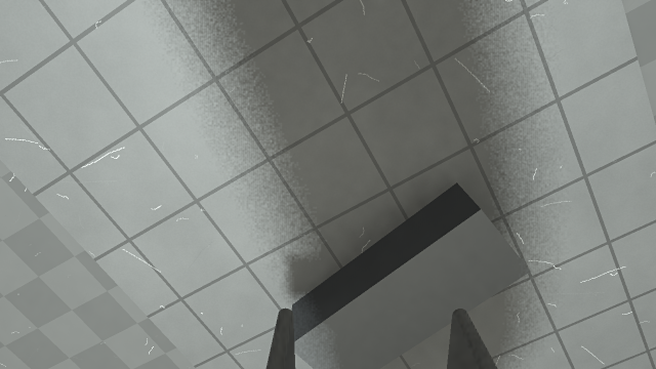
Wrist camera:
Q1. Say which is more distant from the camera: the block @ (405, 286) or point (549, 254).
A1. point (549, 254)

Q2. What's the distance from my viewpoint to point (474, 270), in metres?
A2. 0.188 metres

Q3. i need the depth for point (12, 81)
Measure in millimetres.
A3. 186 millimetres

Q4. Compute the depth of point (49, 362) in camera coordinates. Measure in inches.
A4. 9.8 inches

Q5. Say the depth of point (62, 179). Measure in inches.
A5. 8.0 inches

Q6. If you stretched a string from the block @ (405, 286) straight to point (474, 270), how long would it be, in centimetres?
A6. 3.4 centimetres

